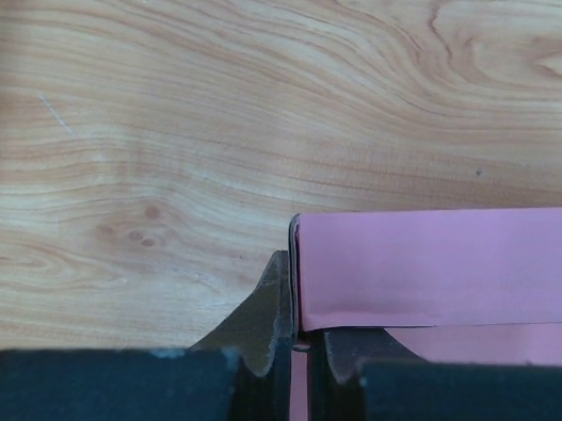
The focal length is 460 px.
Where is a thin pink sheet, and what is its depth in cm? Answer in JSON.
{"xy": [462, 268], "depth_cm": 8.9}
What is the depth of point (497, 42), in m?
0.176
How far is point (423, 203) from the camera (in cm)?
17.2
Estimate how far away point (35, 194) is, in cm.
17.5
